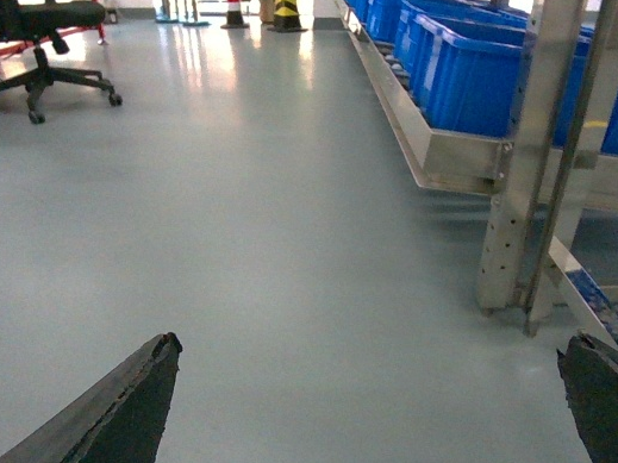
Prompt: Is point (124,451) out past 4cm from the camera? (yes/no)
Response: yes

